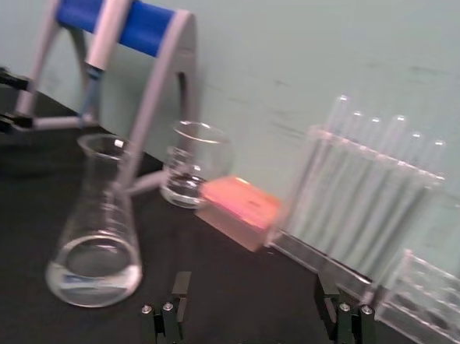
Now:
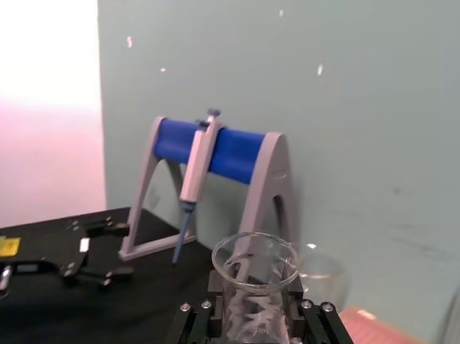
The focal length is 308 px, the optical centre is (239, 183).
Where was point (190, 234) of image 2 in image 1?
[93, 119]
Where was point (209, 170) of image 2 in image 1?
[118, 41]
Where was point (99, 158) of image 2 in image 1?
out of view
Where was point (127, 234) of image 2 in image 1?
[25, 90]
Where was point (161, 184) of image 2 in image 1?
[61, 65]
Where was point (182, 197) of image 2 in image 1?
[88, 63]
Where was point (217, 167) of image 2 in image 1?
[127, 39]
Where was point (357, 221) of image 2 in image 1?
[246, 107]
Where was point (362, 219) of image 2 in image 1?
[251, 105]
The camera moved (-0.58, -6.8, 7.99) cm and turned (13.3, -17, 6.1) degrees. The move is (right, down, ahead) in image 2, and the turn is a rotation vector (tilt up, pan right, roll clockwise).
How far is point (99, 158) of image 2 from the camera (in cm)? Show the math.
In image 1: out of view, so can't triangulate
Depth by eye ≈ 106.3 cm
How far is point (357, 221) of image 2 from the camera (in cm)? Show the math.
In image 1: (246, 107)
Lens distortion: small
With the camera's turn undone = (246, 107) rotated by (-13.3, 17, -6.1) degrees = (335, 173)
Shift in y = 173 − 221 = -48 px
Pixels from centre = 173 − 183 = -10 px
Depth = (focal length × move down − pixels from centre × move ahead) / shift = (308 × (-6.8) − (-10) × 7.99) / (-48) = (-2094.4 − (-79.9)) / (-48) = -2014.5 / (-48) = 42.0 cm
